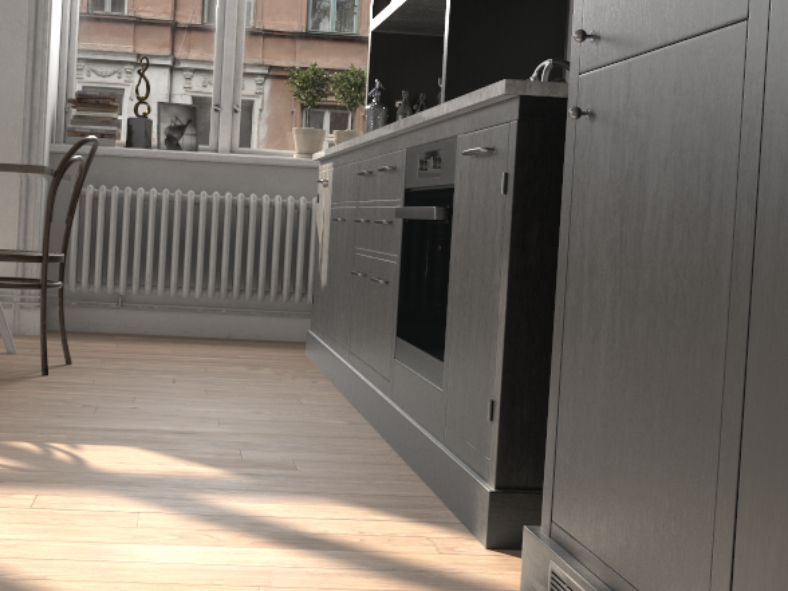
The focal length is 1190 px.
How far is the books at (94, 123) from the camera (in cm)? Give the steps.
Edge pixels: (69, 123), (121, 123)
Actual size ≈ 26.9 cm
Size in pixels = 121 − 69 = 52 px
Depth = focal length × actual size ÷ size in pixels = 1190 × 26.9 ÷ 52 = 615.6 cm
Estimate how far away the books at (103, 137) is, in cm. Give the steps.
Edge pixels: (68, 137), (118, 137)
Actual size ≈ 26.0 cm
Size in pixels = 118 − 68 = 50 px
Depth = focal length × actual size ÷ size in pixels = 1190 × 26.0 ÷ 50 = 618.8 cm
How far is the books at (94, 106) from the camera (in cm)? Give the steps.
Edge pixels: (70, 104), (119, 107)
Actual size ≈ 25.6 cm
Size in pixels = √((119 − 70)² + (107 − 104)²) = 49 px
Depth = focal length × actual size ÷ size in pixels = 1190 × 25.6 ÷ 49 = 621.7 cm
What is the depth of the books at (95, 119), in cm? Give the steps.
Edge pixels: (70, 119), (121, 117)
Actual size ≈ 26.0 cm
Size in pixels = √((121 − 70)² + (119 − 117)²) = 51 px
Depth = focal length × actual size ÷ size in pixels = 1190 × 26.0 ÷ 51 = 606.7 cm
